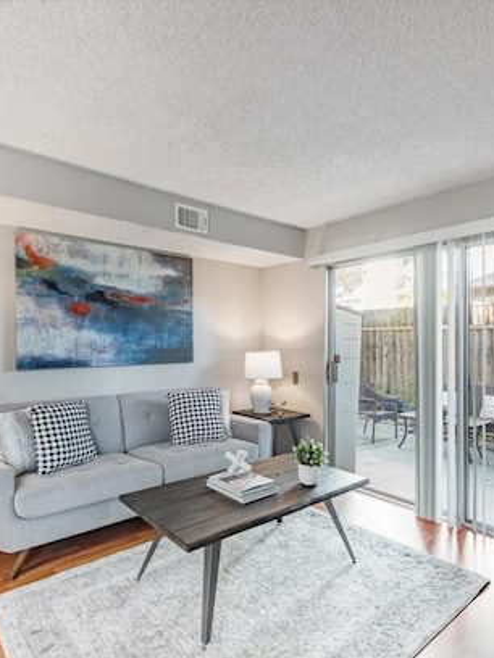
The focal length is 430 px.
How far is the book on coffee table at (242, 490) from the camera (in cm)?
231.8
